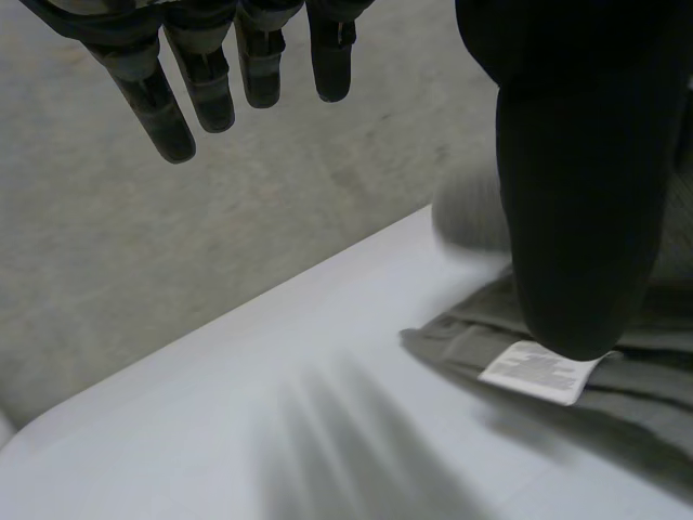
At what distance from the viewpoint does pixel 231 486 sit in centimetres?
30.3

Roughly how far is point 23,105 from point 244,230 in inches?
12.71

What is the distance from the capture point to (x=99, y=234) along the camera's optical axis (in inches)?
23.47

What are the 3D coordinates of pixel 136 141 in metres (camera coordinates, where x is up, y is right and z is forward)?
(0.172, -0.296, 0.594)

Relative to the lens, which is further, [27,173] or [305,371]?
[27,173]

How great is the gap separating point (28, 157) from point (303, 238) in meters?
0.389

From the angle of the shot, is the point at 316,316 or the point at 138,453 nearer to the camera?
the point at 138,453

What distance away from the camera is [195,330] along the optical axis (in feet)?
2.102

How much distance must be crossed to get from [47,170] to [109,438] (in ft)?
1.201

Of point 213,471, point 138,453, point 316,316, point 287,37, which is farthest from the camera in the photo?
point 287,37

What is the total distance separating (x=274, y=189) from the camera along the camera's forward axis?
0.664 metres

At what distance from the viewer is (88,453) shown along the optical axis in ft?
1.411

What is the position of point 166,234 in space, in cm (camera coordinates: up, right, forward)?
(4.3, -26.7, 62.4)

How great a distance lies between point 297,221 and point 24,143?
1.242 ft

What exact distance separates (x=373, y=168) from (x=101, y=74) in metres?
0.412

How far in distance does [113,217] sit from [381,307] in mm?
406

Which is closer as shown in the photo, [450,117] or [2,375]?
[2,375]

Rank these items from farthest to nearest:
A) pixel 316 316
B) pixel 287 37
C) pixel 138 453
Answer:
pixel 287 37
pixel 316 316
pixel 138 453

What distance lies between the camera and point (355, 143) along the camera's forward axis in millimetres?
694

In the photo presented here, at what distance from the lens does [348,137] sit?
0.689 metres

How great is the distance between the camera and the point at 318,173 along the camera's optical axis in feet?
2.241

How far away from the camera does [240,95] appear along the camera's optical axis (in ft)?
2.051

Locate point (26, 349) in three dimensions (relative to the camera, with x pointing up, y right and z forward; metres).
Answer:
(-0.120, -0.448, 0.587)
